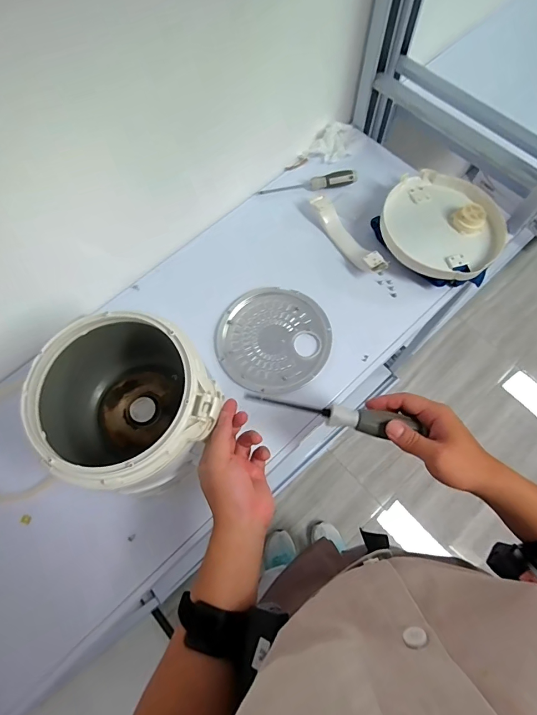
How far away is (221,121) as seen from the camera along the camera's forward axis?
0.772 m

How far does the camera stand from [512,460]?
5.198 feet

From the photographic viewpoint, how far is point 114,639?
33.64 inches

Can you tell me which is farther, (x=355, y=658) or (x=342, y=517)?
(x=342, y=517)

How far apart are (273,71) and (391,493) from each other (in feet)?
4.437

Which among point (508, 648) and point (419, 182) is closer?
point (508, 648)

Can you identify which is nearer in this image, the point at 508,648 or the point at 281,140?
the point at 508,648

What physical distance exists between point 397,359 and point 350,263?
944mm

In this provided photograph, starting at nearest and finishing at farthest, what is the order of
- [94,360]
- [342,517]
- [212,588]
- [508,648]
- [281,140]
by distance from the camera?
[508,648]
[212,588]
[94,360]
[281,140]
[342,517]

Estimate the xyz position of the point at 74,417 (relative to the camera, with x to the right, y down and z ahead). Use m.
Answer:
(-0.257, 0.079, 0.515)

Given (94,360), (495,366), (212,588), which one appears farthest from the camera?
(495,366)

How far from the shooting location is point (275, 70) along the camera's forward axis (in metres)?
0.721

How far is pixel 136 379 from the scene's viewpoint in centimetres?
55.3

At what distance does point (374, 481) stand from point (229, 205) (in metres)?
1.131

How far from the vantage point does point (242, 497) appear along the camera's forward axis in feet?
1.316

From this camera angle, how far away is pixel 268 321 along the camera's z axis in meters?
0.666

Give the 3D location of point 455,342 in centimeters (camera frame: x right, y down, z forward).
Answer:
(81.2, -6.4, 169.0)

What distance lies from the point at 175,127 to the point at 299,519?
4.307ft

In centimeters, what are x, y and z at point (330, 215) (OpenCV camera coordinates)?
(11.4, -26.3, 72.1)

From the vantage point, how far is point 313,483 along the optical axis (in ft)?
4.942

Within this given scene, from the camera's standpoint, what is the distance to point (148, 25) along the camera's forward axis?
67.7cm

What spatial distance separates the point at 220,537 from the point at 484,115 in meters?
0.822

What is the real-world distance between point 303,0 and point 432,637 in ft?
2.874
